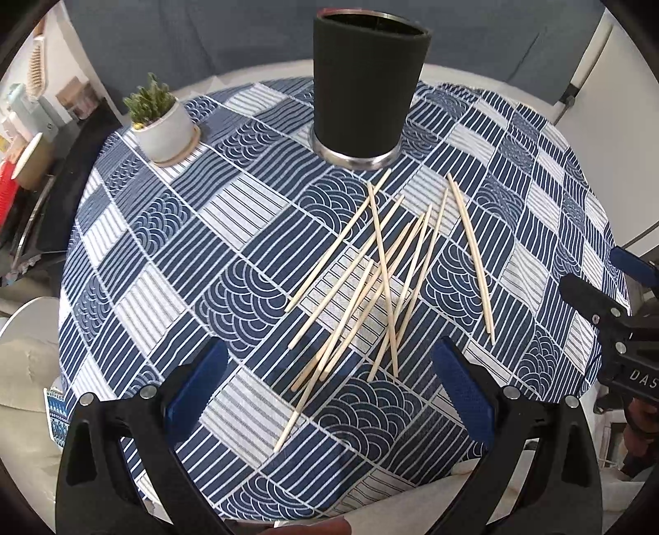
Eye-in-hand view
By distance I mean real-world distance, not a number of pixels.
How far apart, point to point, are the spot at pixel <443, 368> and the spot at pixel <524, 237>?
27.2cm
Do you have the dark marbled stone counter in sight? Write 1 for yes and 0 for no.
0
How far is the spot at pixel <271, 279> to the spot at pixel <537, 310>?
30.4cm
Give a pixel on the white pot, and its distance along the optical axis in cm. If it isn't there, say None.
<165, 123>, 21.6cm
